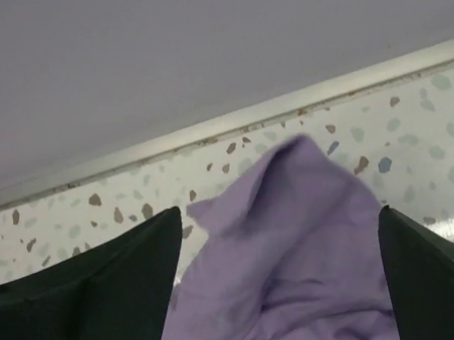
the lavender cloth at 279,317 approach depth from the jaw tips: 5.3 cm
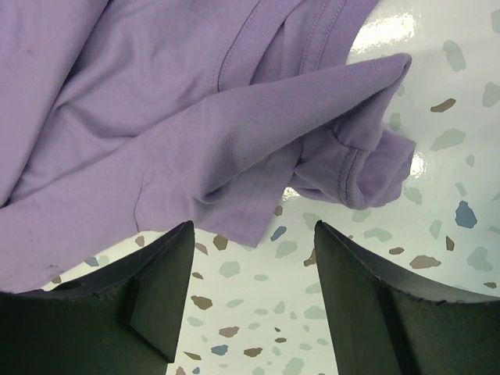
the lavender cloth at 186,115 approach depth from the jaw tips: 9.1 cm
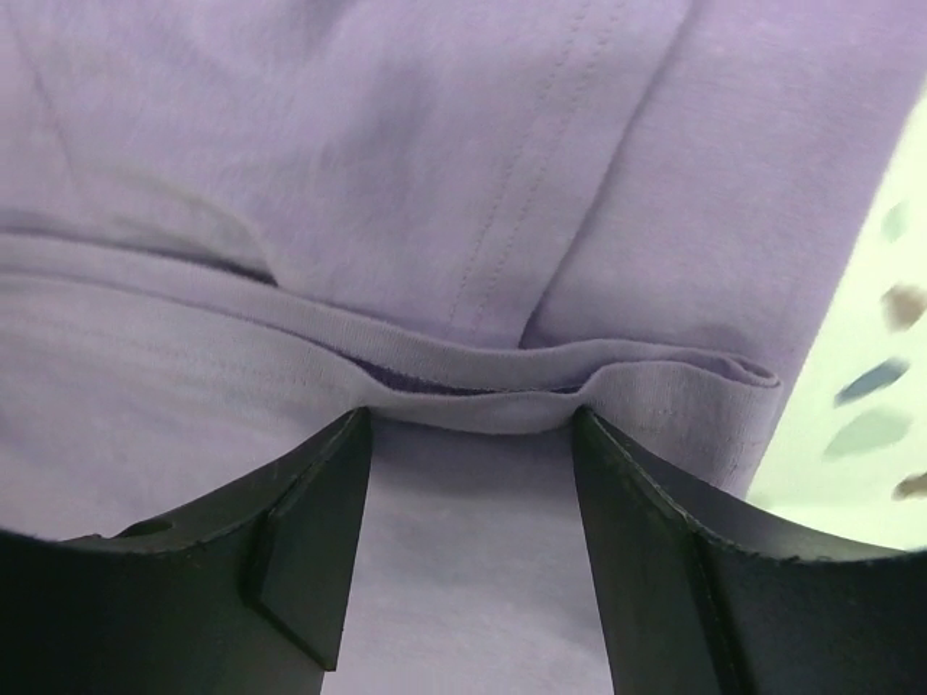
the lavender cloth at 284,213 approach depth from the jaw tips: 3.2 cm
